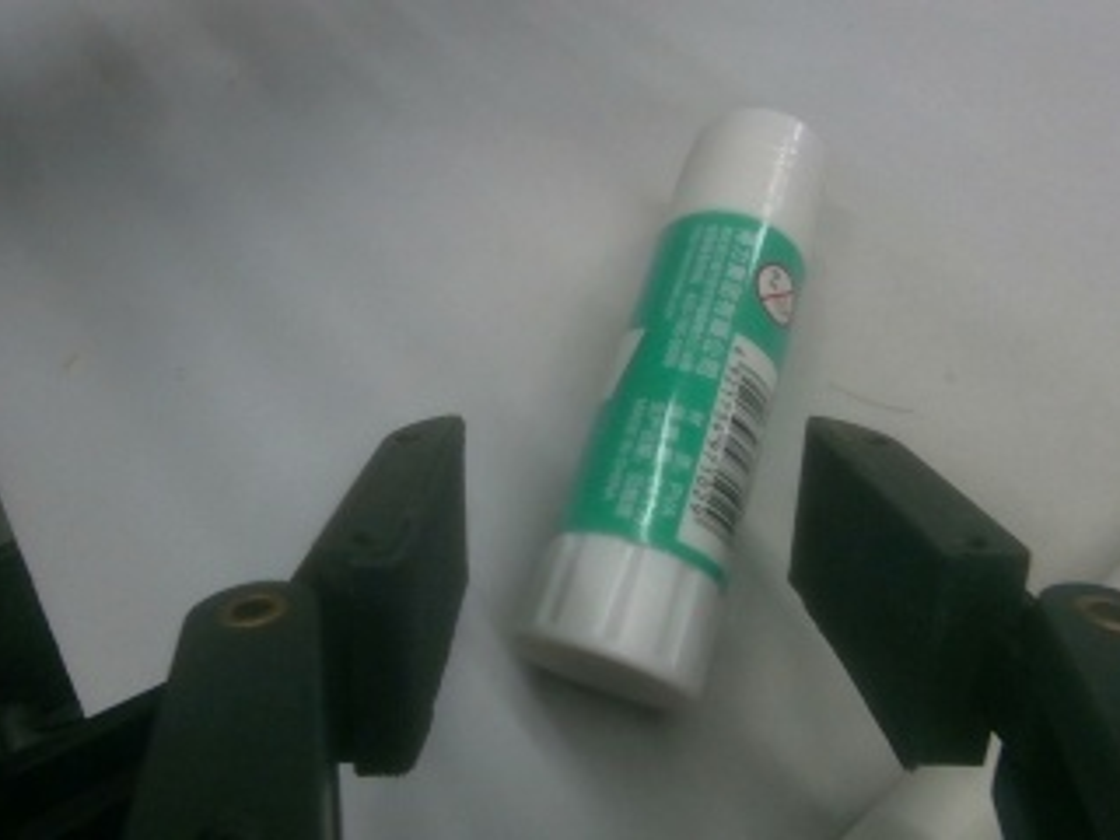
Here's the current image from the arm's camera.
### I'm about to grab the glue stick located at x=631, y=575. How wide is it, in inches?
About 0.9 inches.

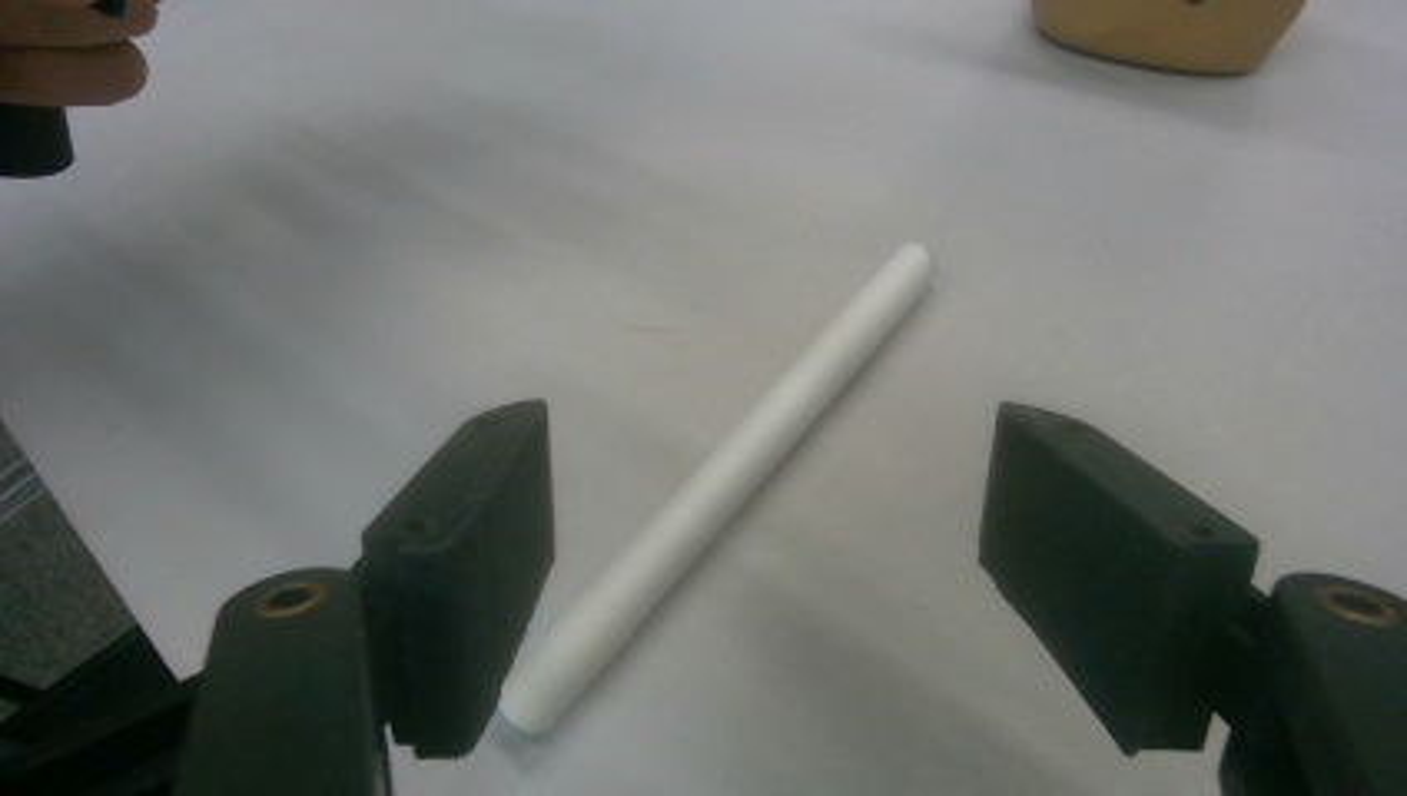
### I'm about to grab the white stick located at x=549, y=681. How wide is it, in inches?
About 0.4 inches.

